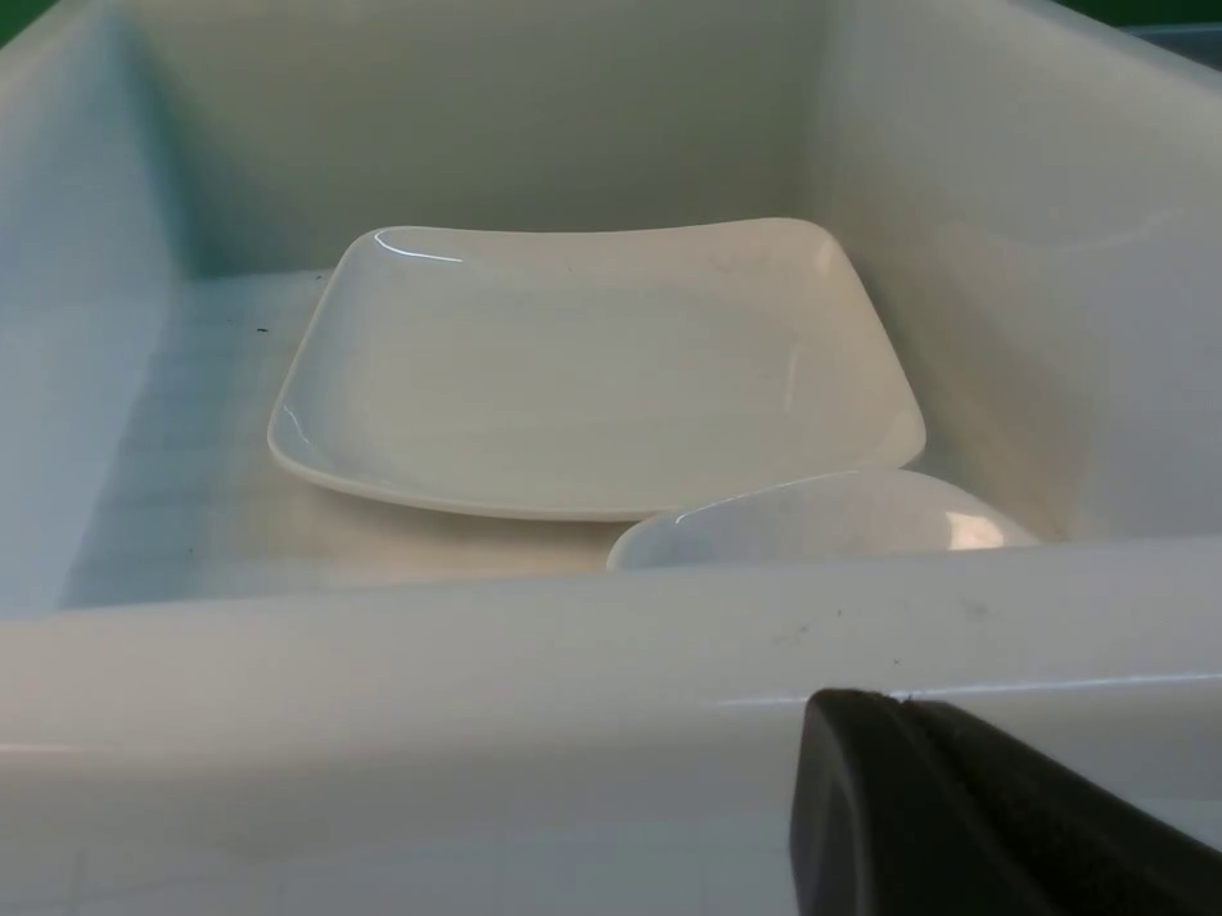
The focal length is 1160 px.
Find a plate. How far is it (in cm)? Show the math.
Pixel: (621, 374)
Edge pixels: (286, 379), (898, 364)
Apparent span = √((898 − 286)² + (379 − 364)²) = 612 px
True span ≈ 25.1 cm
Distance from the camera = focal length × true span / apparent span = 1160 × 25.1 / 612 = 47.6 cm
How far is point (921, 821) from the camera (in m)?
0.089
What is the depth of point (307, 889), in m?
0.159
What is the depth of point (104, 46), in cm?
50.2
